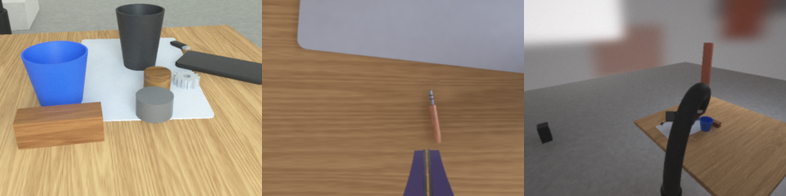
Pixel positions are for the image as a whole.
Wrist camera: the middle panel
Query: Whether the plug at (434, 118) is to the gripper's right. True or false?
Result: true
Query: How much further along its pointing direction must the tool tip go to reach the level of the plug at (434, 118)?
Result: approx. 106 mm
